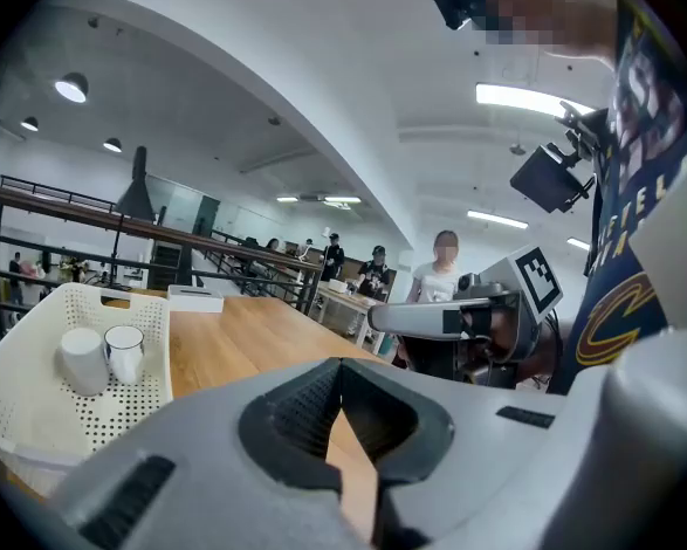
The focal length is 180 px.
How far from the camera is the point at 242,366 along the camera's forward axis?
0.391m

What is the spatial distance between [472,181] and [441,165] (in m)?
0.726

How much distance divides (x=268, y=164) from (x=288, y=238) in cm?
256.9

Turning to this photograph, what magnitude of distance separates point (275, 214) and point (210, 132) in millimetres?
3381

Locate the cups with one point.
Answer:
(82, 359)

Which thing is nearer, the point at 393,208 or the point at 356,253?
the point at 393,208

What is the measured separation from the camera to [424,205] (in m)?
4.276

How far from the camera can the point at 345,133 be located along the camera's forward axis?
1572 mm

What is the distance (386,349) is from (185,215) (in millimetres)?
6810

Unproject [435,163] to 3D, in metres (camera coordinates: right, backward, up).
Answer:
(1.711, -2.721, 2.046)

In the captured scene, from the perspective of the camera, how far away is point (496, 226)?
370.4 cm

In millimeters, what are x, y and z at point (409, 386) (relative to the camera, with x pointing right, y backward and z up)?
(29, -69, -50)

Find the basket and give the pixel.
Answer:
[34,419]

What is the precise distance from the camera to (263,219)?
19.096 feet

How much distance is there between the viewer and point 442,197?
361.9 cm

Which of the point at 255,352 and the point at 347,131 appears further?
the point at 347,131

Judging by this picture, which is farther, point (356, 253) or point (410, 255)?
point (356, 253)

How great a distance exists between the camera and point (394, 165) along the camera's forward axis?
8.784 ft

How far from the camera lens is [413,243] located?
4505 mm
